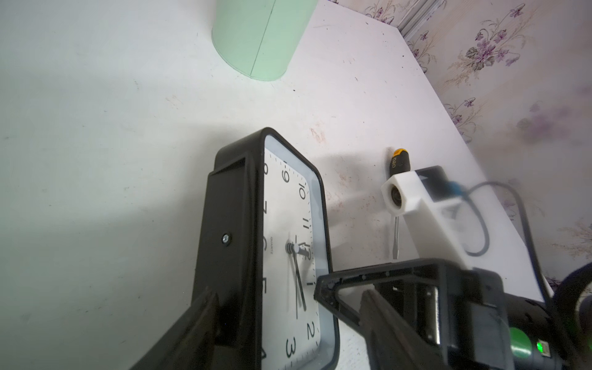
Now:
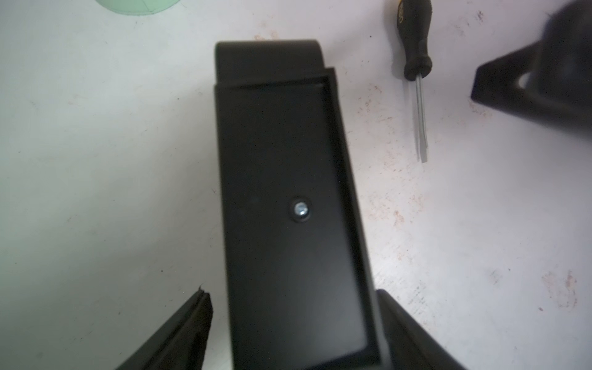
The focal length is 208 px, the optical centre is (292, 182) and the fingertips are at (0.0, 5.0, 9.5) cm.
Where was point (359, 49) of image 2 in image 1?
[368, 170]
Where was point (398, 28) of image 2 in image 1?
[390, 169]
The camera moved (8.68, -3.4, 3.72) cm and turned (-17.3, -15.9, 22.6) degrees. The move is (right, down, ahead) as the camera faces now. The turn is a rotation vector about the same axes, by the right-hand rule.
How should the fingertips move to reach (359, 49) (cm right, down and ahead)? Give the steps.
Same point in image 1: (368, 170)
Lens distortion: small
Corrected for the turn = (368, 170) rotated by (17.3, 15.9, -22.6) degrees = (425, 47)
Parallax in x = 425 - 359 = 66 px
Pixels from centre = 425 - 292 = 133 px
Depth = (focal length × move right - pixels from centre × move ahead) / parallax = (208 × 8.68 - 133 × 3.72) / 66 = (1805.44 - 494.76) / 66 = 1310.68 / 66 = 19.9 cm
Right of the camera ≈ 6.5 cm
Down from the camera ≈ -11.9 cm
Offset = (right, down, depth) - fingertips = (6.5, -11.9, 19.9) - (0.0, 5.0, 9.5) = (6.5, -16.9, 10.4) cm
Is that point where the fingertips would close? no
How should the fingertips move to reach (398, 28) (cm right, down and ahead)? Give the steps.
Same point in image 1: (390, 169)
Lens distortion: small
Corrected for the turn = (390, 169) rotated by (17.3, 15.9, -22.6) degrees = (457, 30)
Parallax in x = 457 - 398 = 59 px
Pixels from centre = 457 - 292 = 165 px
Depth = (focal length × move right - pixels from centre × move ahead) / parallax = (208 × 8.68 - 165 × 3.72) / 59 = (1805.44 - 613.8) / 59 = 1191.64 / 59 = 20.2 cm
Right of the camera ≈ 10.3 cm
Down from the camera ≈ -14.0 cm
Offset = (right, down, depth) - fingertips = (10.3, -14.0, 20.2) - (0.0, 5.0, 9.5) = (10.3, -19.0, 10.7) cm
Is that point where the fingertips would close? no
